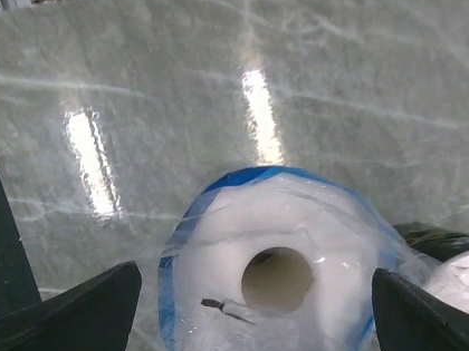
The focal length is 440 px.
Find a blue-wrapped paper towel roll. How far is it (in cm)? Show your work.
Position in the image: (274, 254)
Edges: (171, 237), (370, 334)
Span in pixels = sqrt((370 - 171)**2 + (334 - 237)**2) = 221 px
True span ~ 10.7 cm
Depth = focal length * true span / span in pixels = 440 * 10.7 / 221 = 21.3 cm
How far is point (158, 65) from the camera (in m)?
0.280
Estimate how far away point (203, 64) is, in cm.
28.4
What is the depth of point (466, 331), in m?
0.089
